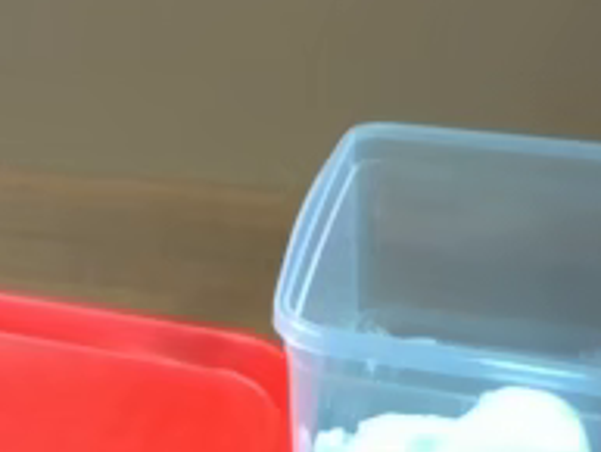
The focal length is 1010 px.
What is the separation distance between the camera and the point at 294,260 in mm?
328

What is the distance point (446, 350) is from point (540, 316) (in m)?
0.187

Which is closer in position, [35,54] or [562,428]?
[562,428]

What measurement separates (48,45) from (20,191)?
9.2 centimetres

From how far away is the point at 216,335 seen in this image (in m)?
0.450

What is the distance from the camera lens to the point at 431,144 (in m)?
0.431

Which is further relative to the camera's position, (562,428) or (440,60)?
(440,60)

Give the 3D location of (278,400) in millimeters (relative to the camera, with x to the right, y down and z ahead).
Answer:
(-9, 74, 430)

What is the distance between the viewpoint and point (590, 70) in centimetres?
58.3

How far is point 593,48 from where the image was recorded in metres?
0.577

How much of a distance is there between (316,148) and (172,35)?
0.363ft

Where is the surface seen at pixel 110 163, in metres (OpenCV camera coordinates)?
(-0.123, -0.040, 0.649)

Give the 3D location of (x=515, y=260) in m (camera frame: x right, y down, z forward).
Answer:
(0.095, 0.015, 0.451)

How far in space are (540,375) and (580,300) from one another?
18.4cm

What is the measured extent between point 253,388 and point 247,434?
0.031 meters

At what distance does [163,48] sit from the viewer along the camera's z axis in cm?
61.0

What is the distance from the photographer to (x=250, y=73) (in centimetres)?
61.0

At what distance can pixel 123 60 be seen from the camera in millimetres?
618

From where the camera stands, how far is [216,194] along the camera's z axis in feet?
2.047

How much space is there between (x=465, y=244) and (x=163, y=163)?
0.837 ft
